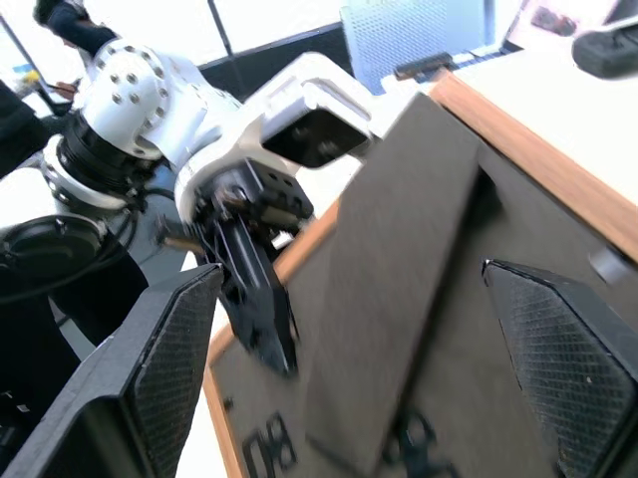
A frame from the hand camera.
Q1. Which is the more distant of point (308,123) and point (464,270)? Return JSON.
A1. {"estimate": "point (308,123)"}

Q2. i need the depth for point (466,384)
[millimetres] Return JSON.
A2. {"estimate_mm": 122}

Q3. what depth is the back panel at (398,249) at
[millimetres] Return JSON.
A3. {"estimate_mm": 135}

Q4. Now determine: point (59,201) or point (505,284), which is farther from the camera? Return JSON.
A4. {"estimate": "point (59,201)"}

